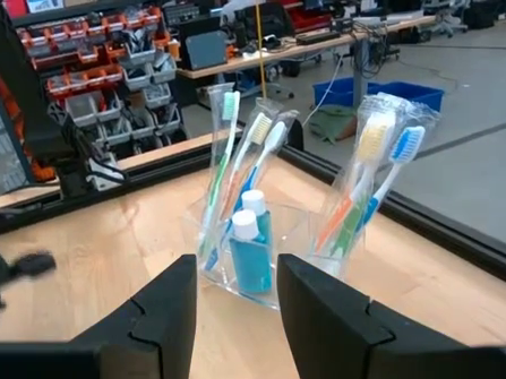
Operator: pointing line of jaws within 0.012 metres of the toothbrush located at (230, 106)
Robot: No.
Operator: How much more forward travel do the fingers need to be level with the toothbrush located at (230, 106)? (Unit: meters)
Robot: About 0.307 metres.
